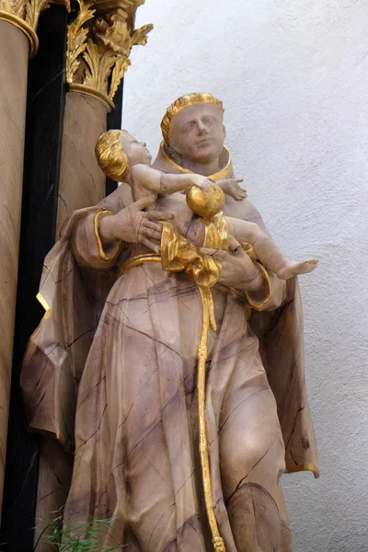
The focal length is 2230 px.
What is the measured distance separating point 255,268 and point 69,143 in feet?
4.15

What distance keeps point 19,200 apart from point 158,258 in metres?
0.66

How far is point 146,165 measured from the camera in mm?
7322

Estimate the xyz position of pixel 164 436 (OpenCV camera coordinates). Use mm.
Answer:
(-59, 480, 6681)

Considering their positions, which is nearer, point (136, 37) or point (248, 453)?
point (248, 453)

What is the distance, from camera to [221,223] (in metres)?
7.04

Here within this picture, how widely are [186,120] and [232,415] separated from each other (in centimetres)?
117

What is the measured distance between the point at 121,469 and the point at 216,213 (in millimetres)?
892

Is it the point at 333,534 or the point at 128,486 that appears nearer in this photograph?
the point at 128,486

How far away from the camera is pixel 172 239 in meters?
6.97

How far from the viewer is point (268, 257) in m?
7.14

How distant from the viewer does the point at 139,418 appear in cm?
673

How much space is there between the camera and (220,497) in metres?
6.56

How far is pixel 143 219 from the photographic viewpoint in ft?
23.2

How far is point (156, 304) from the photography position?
701cm

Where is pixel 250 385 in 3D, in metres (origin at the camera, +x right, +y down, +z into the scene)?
(0.21, 0.34, 6.94)

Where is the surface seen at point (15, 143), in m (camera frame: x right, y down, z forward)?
(-0.57, -0.44, 7.49)

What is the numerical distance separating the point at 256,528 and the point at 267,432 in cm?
33

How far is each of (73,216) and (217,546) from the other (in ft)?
4.78

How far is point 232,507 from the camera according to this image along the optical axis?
6.67 m

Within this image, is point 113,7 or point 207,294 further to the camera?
point 113,7
